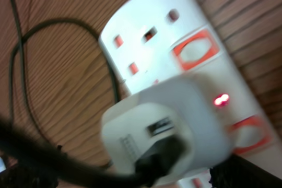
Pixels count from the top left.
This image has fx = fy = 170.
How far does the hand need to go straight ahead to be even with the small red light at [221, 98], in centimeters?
Approximately 1.2 centimeters
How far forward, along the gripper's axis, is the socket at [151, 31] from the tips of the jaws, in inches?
Approximately 1.5 inches
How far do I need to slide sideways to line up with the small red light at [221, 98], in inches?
1.8 inches to the right
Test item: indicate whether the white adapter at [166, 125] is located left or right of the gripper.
Right
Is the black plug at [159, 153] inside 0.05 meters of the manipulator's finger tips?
Yes
